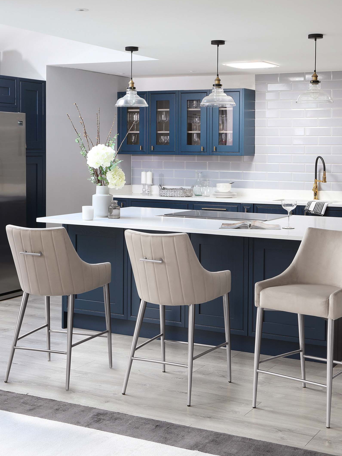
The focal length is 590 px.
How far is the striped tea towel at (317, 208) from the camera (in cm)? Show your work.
Edge pixels: (304, 207), (326, 207)
True size ≈ 22.8 cm
Size in the image = 326 - 304 = 22 px
Distance from the camera = focal length · true size / size in the image = 590 · 22.8 / 22 = 611.5 cm
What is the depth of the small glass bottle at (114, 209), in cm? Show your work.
Edge pixels: (114, 200), (114, 218)
True size ≈ 14.5 cm
Size in the image = 218 - 200 = 18 px
Distance from the camera = focal length · true size / size in the image = 590 · 14.5 / 18 = 475.3 cm
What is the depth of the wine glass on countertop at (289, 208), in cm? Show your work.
Edge pixels: (289, 199), (289, 229)
True size ≈ 20.6 cm
Size in the image = 229 - 199 = 30 px
Distance from the camera = focal length · true size / size in the image = 590 · 20.6 / 30 = 405.1 cm
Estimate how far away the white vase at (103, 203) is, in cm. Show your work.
Edge pixels: (102, 185), (102, 217)
True size ≈ 25.4 cm
Size in the image = 217 - 185 = 32 px
Distance from the camera = focal length · true size / size in the image = 590 · 25.4 / 32 = 468.3 cm
